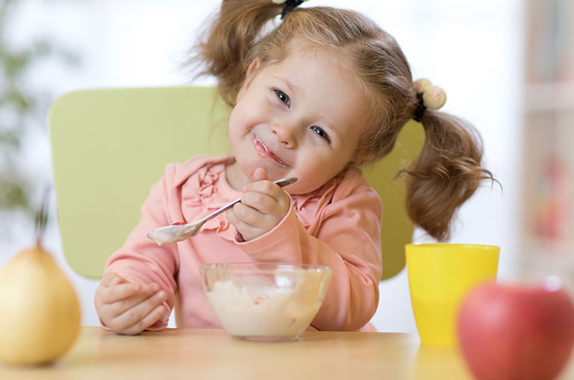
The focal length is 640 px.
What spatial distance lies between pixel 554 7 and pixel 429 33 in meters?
0.50

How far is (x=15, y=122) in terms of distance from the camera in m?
2.46

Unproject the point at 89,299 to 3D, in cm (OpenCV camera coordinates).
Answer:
(-79, 44, 256)

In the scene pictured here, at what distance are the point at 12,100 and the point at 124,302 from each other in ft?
6.44

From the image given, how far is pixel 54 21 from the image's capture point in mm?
2551

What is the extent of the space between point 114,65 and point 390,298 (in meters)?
1.46

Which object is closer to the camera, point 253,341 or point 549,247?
point 253,341

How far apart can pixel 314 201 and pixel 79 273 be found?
0.44 metres

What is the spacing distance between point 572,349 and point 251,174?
650 mm

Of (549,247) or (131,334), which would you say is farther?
(549,247)

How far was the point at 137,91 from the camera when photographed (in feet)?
3.84

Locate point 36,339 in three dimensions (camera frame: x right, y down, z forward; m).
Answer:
(-0.18, 0.11, 0.47)

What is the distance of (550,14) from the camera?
7.93 ft

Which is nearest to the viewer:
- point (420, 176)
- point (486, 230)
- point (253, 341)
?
point (253, 341)

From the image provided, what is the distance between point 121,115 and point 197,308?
40 cm

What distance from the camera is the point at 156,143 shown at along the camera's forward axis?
1.17 m

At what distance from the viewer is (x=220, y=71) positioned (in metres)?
1.21

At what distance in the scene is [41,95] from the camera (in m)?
2.47

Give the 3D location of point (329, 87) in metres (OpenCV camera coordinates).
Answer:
(0.06, -0.15, 0.96)

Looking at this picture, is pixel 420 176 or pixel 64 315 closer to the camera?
pixel 64 315

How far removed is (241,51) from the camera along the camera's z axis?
119cm

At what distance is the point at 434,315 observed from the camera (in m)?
0.65

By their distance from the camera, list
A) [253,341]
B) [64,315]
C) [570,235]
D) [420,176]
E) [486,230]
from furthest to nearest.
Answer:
[486,230]
[570,235]
[420,176]
[253,341]
[64,315]
